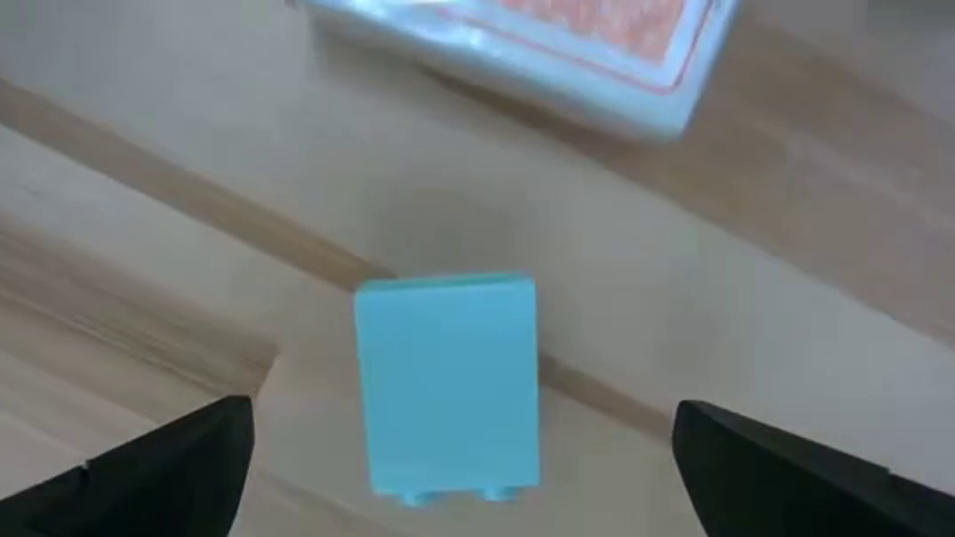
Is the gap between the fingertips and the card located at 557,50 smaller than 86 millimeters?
Yes.
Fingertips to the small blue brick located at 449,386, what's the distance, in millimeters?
13
